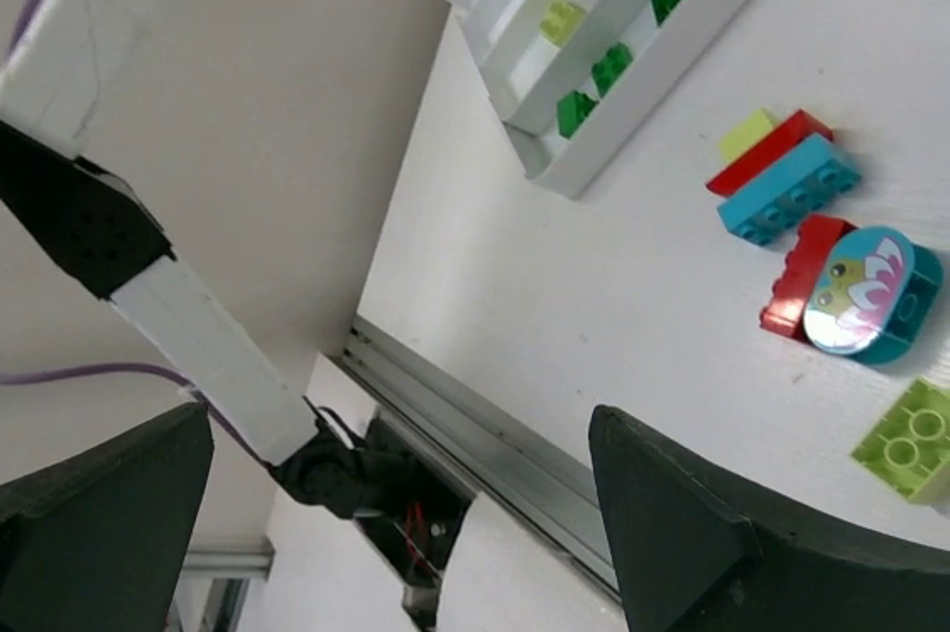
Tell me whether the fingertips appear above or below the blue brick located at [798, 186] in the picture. below
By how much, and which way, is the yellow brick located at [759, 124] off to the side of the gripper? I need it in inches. 7.6 in to the right
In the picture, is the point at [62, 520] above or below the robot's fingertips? below
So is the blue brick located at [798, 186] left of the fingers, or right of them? right
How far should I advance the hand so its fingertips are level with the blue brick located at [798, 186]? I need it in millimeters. 203 mm
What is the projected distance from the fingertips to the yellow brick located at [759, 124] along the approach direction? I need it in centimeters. 25.0 cm
